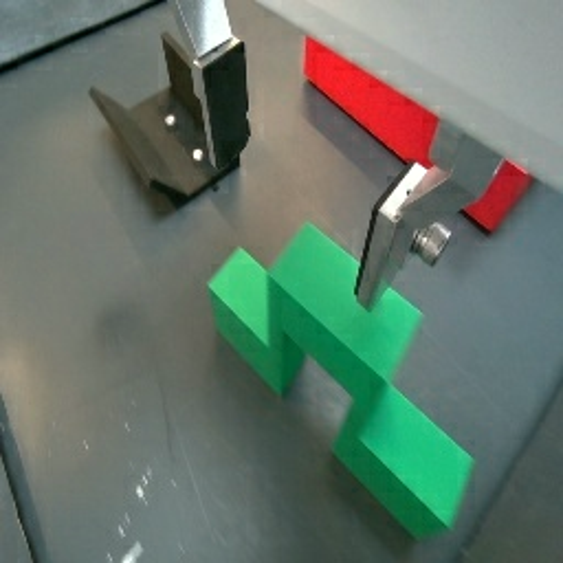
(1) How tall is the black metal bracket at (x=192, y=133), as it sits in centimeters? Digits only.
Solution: 14.6
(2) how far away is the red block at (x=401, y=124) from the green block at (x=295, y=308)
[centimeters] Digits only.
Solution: 22.6
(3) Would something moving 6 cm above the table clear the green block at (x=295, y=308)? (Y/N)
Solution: N
